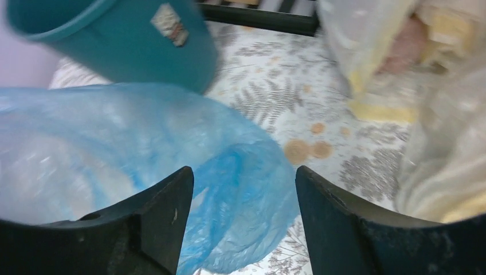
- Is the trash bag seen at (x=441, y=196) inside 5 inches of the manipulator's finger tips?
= no
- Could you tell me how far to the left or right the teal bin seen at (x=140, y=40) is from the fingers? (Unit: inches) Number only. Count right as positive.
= -5.5
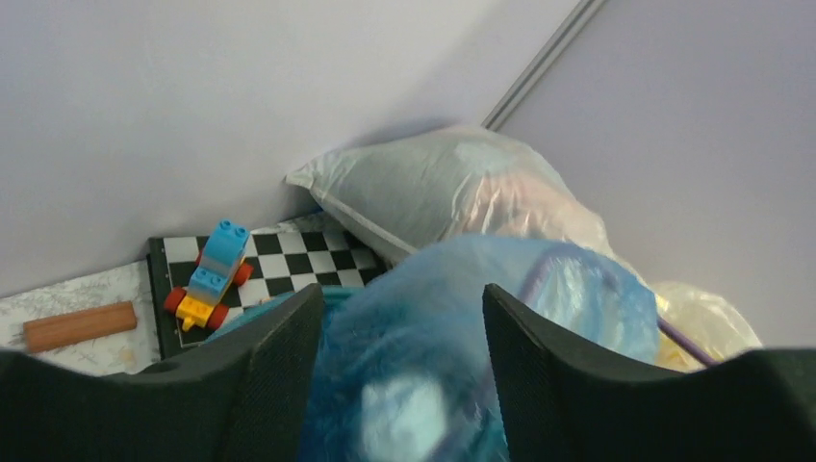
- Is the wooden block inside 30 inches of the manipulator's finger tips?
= yes
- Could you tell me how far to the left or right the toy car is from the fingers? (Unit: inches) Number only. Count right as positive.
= -9.1
